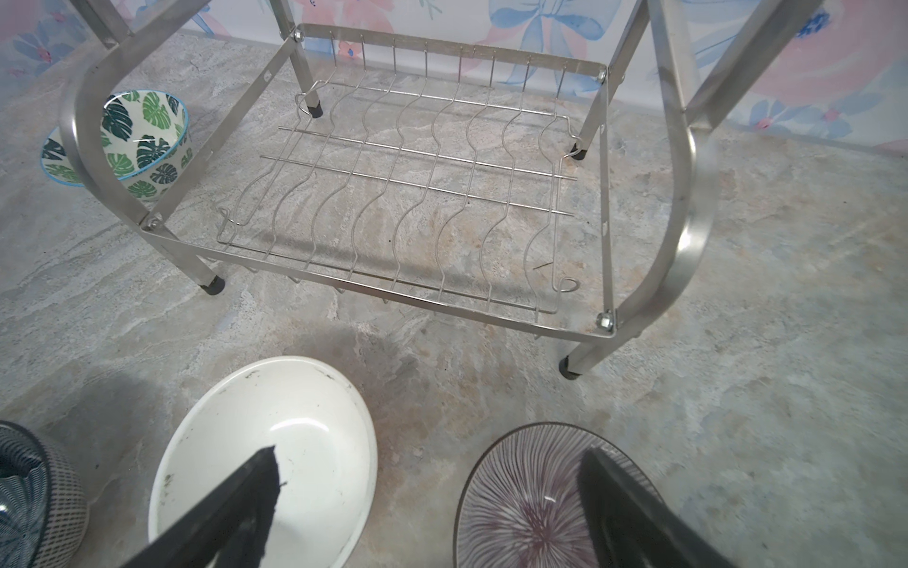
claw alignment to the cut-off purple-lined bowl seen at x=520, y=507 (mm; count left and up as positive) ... -60, -122
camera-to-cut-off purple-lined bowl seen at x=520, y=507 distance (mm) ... 202
